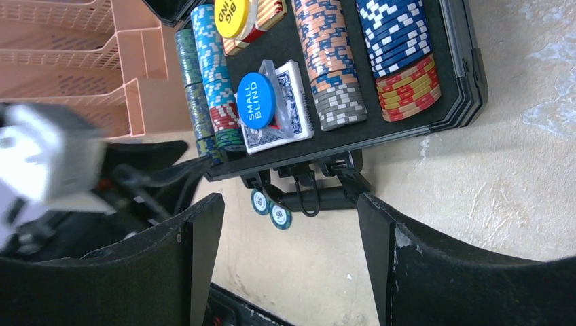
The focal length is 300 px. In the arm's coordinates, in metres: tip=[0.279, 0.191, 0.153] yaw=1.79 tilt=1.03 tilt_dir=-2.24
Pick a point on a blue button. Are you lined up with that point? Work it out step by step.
Blue button: pixel (257, 96)
Spot straight below the gripper: (414, 165)
Gap right in the image ≈ -0.108 m
Gap up in the image ≈ 0.059 m
Image right, in the arm's axes = (cos(yaw), sin(yaw)) = (cos(1.79), sin(1.79)) = (-0.217, 0.976)
Image up, in the arm's axes = (-sin(yaw), cos(yaw)) = (-0.976, -0.217)
Move = gap right × image right + gap up × image up = -0.108 × (-0.217, 0.976) + 0.059 × (-0.976, -0.217) = (-0.034, -0.118) m
Goal = tip + move = (0.279, 0.191) + (-0.034, -0.118) = (0.245, 0.073) m
Distance to move = √((-0.034)² + (-0.118)²) = 0.123 m
Lined up (within 0.02 m)? 0.123 ≥ 0.02, so no
